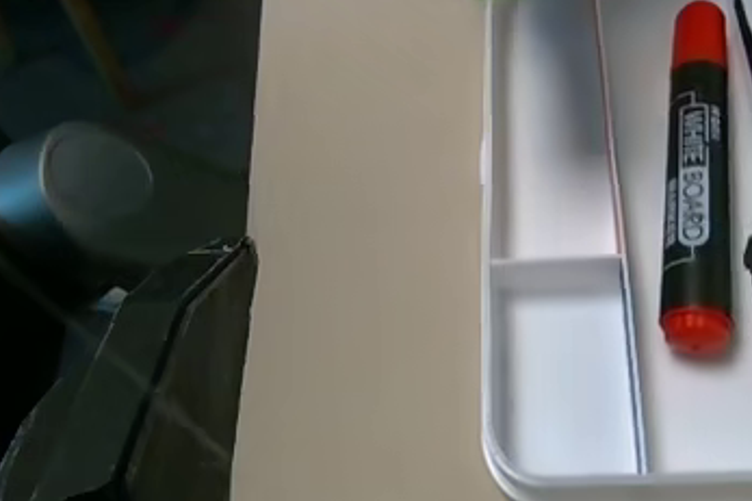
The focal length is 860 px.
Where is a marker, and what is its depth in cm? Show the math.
Pixel: (696, 263)
Opposite edges: (666, 177), (727, 177)
Size in the image = 727 − 666 = 61 px
Real size ≈ 1.6 cm
Distance = focal length × real size ÷ size in the image = 860 × 1.6 ÷ 61 = 22.6 cm
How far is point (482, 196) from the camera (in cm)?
26.1
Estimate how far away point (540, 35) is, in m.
0.296
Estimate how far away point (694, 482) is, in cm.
19.1
